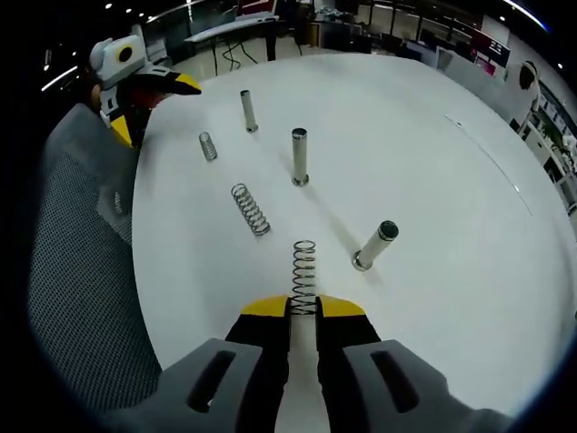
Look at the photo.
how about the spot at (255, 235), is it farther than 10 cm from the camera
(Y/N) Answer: Y
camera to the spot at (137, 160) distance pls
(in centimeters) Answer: 25.8 cm
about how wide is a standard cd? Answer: about 12 cm
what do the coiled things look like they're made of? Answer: they look like they're made of metal wire.
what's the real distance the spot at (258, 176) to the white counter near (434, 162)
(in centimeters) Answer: 22.6 cm
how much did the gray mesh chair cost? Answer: can't tell from the photo
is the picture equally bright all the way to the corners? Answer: no, the corners fade to black while the middle is well lit.
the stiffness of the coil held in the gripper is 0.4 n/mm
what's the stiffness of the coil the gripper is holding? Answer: 0.4 n/mm
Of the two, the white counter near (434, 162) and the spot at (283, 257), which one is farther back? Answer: the white counter near (434, 162)
